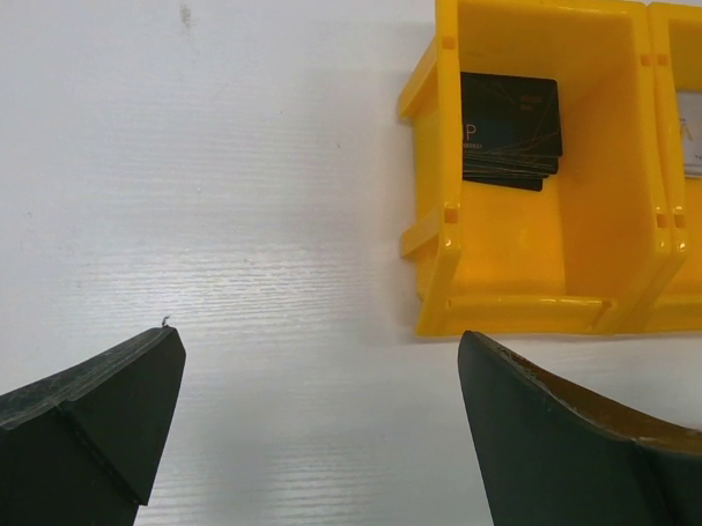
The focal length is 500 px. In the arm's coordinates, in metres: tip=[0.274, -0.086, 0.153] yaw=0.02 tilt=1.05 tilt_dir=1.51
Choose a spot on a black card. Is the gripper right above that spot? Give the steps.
Black card: pixel (511, 116)
Where the gripper would land: (293, 350)
Offset right in the picture ≈ 0.136 m
Offset up in the picture ≈ 0.148 m
Picture right, in the arm's axes = (cos(yaw), sin(yaw)) = (cos(0.02), sin(0.02)) = (1.000, 0.020)
Picture up, in the arm's axes = (-sin(yaw), cos(yaw)) = (-0.020, 1.000)
Move = offset right × picture right + offset up × picture up = 0.136 × (1.000, 0.020) + 0.148 × (-0.020, 1.000) = (0.133, 0.151) m
New position = tip + move = (0.274, -0.086) + (0.133, 0.151) = (0.407, 0.065) m
Distance to move = √(0.133² + 0.151²) = 0.201 m
Lined up (within 0.02 m)? 0.201 ≥ 0.02, so no
